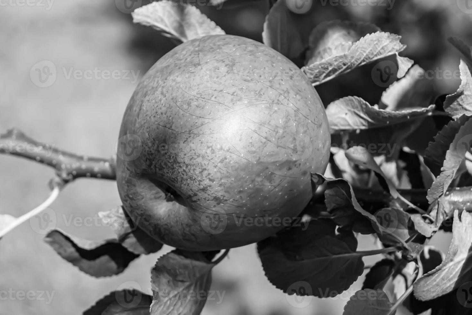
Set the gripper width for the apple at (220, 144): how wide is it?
roughly 3.1 inches

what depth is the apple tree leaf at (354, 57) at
Around 9.7 inches.

